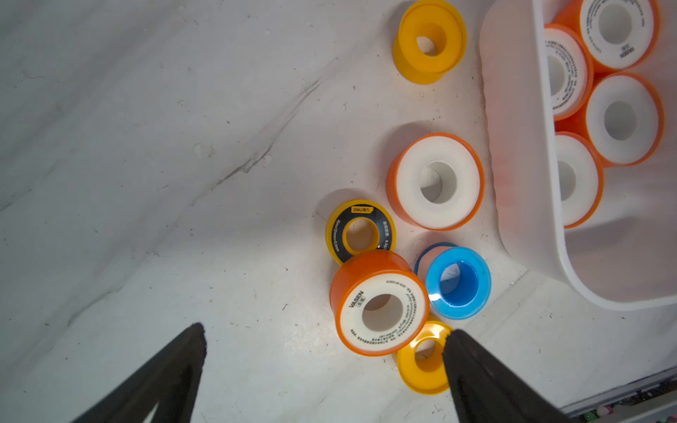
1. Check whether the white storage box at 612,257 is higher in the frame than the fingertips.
Yes.
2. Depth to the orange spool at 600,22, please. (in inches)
The depth is 7.9 inches.
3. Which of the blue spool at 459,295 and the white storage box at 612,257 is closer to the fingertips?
The blue spool.
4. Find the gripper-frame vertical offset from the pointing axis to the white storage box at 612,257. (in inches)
Go 1.8 inches down.
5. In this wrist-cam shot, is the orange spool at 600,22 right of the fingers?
yes
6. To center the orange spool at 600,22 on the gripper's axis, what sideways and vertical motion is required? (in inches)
Go 8.9 inches right and 5.1 inches up.
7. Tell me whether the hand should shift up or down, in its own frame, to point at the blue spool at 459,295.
Move down.
